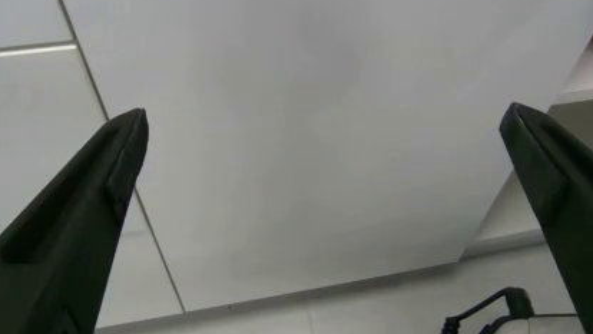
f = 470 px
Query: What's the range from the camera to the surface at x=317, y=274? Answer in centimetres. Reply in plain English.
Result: Close to 60.0 cm.
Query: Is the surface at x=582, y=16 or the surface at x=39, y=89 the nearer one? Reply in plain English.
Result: It's the surface at x=39, y=89.
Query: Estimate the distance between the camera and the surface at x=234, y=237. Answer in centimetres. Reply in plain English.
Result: I'd estimate 49.1 cm.
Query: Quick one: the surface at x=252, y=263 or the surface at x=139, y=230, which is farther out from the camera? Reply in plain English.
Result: the surface at x=252, y=263
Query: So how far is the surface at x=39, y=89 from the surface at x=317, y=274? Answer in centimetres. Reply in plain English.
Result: It's about 39.8 cm.
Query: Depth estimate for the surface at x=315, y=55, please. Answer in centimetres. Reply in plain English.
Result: Its depth is about 32.9 cm.
